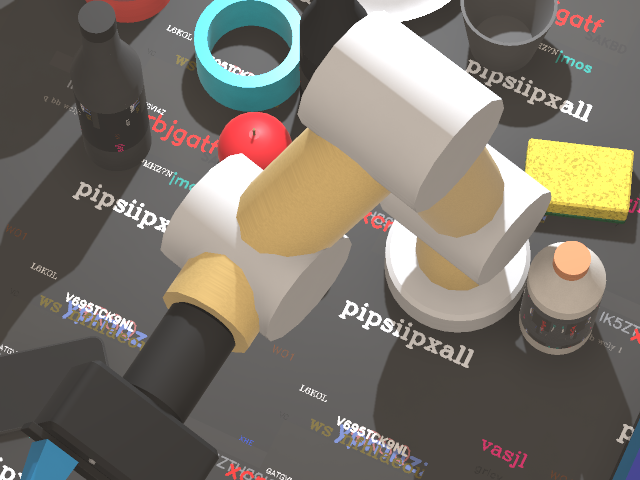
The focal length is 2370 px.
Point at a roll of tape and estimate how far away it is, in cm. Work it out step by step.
Location: (242, 86)
Opposite edges: (196, 56), (299, 56)
Span in the image = 299 - 196 = 103 px
True span: about 9.1 cm
Distance = focal length * true span / span in the image = 2370 * 9.1 / 103 = 209.4 cm
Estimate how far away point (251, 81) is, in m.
2.083
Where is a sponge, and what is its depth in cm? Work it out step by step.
Location: (582, 179)
Opposite edges: (573, 217), (581, 144)
Span in the image = sqrt((581 - 573)^2 + (217 - 144)^2) = 73 px
True span: about 6.5 cm
Distance = focal length * true span / span in the image = 2370 * 6.5 / 73 = 211.0 cm
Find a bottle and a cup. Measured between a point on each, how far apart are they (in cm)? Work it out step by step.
Bottle: pixel (562, 297), depth: about 193.8 cm
Cup: pixel (506, 30), depth: about 215.3 cm
Offset across the image: about 23.9 cm
Depth offset = 215.3 - 193.8 = 21.5 cm
Total distance = sqrt(offset across the image^2 + depth offset^2) = sqrt(23.9^2 + 21.5^2) = 32.1 cm
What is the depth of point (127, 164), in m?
2.092
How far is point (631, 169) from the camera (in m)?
2.074
